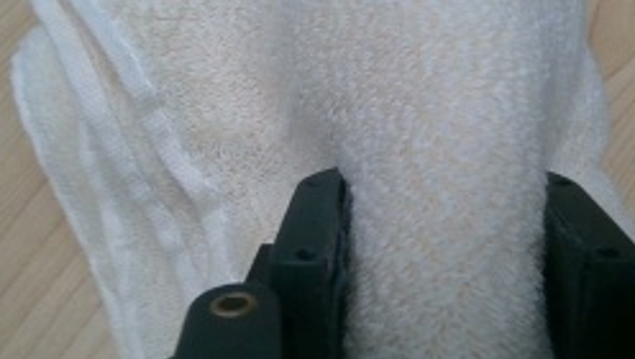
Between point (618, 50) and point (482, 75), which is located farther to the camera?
point (618, 50)

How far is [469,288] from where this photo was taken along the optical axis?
0.263 feet

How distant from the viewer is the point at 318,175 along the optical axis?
0.327 ft

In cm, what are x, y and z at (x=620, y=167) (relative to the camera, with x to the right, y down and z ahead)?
(9.9, -0.4, 17.1)

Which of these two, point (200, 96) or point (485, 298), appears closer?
point (485, 298)

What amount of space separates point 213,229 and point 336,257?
0.216 feet

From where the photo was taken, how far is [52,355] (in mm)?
175

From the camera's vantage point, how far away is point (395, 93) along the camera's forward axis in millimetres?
96

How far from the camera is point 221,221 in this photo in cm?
14.0

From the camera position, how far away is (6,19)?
0.209 meters

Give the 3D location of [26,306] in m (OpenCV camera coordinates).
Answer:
(-0.088, 0.039, 0.180)

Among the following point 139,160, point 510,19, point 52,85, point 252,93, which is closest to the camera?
point 510,19

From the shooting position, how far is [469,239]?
0.083 metres

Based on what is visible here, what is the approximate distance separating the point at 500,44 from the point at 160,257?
0.116m

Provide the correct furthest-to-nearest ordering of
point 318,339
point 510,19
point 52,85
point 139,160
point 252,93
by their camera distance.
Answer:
point 52,85
point 139,160
point 252,93
point 510,19
point 318,339

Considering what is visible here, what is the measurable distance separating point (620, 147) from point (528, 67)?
101mm

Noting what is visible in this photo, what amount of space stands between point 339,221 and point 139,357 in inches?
4.18

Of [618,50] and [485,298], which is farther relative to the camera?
[618,50]

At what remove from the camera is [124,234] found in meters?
0.172

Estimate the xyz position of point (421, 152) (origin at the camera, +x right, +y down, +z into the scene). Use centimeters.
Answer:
(1.7, -0.4, 9.0)

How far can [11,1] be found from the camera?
0.211 m
